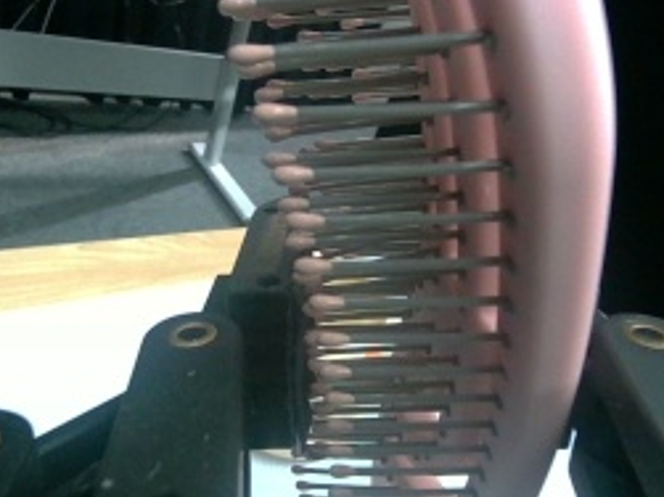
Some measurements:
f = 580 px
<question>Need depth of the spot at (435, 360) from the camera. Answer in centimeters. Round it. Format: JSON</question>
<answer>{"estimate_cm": 8}</answer>
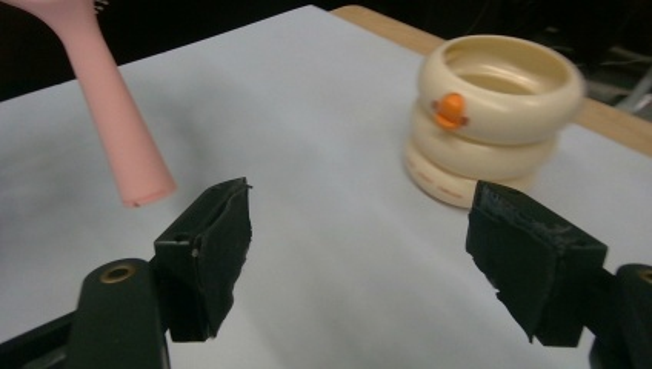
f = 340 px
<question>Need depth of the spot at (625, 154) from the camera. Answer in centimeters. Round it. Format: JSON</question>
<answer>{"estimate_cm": 30}</answer>
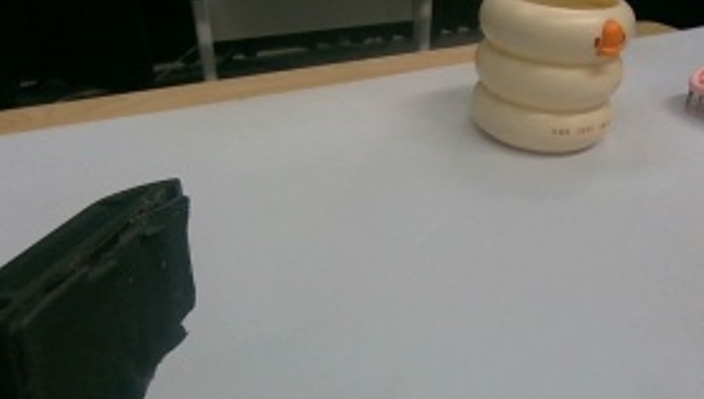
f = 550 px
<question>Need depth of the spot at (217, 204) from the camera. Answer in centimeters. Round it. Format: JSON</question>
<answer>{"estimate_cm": 33}</answer>
